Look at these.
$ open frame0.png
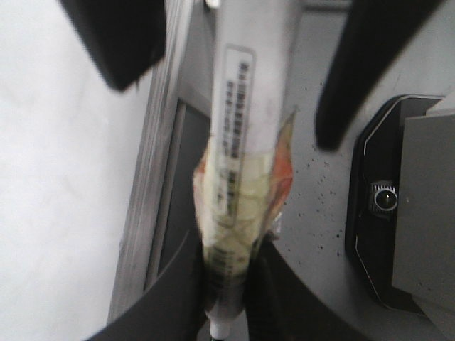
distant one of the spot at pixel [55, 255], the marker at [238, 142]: spot at pixel [55, 255]
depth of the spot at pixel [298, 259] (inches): 39.0
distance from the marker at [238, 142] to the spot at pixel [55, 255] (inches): 7.0
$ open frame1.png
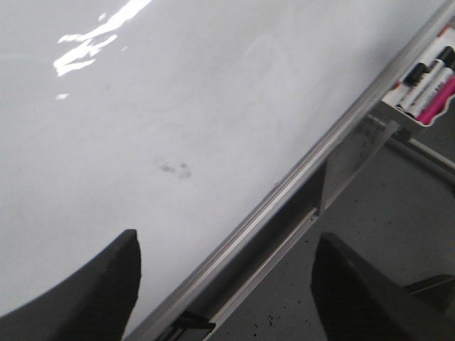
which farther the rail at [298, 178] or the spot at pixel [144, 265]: rail at [298, 178]
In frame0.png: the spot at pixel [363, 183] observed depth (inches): 34.7
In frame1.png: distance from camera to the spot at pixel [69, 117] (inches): 8.5
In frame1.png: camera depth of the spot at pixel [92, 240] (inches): 9.5
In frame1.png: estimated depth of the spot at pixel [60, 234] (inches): 9.0
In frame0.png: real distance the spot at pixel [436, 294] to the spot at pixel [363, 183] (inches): 12.3
